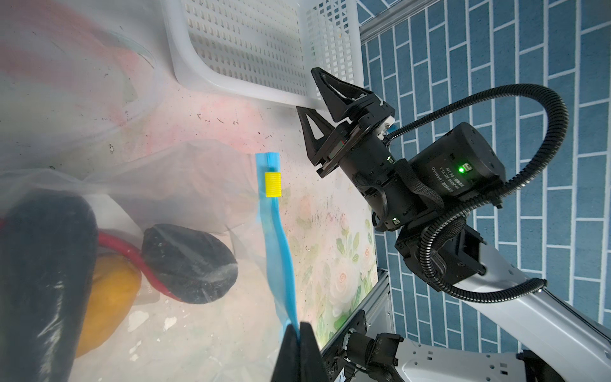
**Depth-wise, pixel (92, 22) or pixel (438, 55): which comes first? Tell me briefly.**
pixel (92, 22)

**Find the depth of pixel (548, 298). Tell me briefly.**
About 22.4cm from the camera.

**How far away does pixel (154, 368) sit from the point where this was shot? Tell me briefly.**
24.9cm or so.

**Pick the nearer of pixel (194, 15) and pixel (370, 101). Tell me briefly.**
Should be pixel (370, 101).

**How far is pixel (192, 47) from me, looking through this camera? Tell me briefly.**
Roughly 18.2cm.

